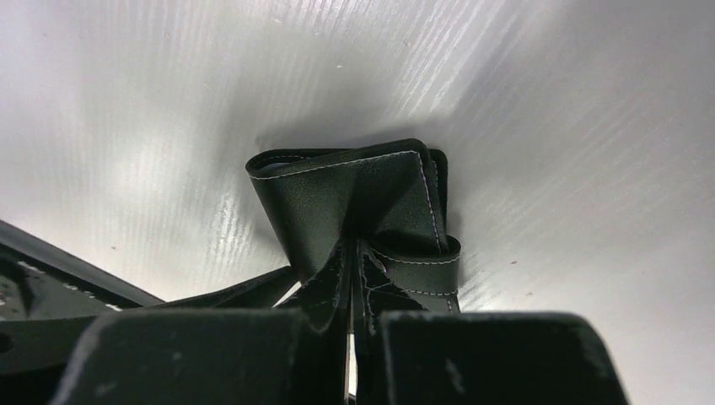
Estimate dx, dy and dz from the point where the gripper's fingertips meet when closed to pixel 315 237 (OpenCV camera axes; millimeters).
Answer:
(-16, -2, 10)

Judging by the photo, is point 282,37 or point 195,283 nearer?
point 282,37

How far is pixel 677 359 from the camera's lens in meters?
0.166

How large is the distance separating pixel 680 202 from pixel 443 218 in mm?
79

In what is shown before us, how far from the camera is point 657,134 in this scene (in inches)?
4.41

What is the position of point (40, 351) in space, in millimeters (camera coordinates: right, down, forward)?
(-95, 44, 108)

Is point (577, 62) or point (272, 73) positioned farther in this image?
point (272, 73)

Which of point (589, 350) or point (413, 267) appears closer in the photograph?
point (589, 350)

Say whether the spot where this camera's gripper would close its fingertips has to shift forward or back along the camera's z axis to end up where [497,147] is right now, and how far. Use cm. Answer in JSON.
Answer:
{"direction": "back", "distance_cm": 2.2}

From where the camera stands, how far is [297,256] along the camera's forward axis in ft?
0.562

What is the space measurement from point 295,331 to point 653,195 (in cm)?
14.0

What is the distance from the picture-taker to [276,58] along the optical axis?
12.9 cm

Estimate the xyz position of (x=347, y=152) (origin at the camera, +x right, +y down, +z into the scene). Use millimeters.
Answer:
(-3, -19, 135)

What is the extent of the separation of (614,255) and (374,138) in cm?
10.4

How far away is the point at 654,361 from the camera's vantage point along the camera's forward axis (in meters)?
0.170

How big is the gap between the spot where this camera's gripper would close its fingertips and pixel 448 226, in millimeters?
42

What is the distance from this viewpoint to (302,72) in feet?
0.423

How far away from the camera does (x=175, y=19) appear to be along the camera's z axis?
0.424 feet

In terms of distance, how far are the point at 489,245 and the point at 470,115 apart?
60 millimetres

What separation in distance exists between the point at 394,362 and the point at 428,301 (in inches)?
5.32

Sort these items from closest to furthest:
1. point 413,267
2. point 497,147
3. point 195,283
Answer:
point 497,147 < point 413,267 < point 195,283

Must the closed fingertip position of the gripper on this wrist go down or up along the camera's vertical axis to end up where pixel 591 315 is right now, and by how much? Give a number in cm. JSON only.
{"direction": "down", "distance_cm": 3.3}

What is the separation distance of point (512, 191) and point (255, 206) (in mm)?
114

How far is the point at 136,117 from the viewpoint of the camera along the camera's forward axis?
0.161 meters

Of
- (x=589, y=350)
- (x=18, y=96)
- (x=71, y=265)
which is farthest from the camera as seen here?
(x=71, y=265)

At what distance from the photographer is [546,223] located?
0.140 m

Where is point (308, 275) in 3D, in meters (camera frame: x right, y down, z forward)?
(-0.023, 0.035, 0.178)
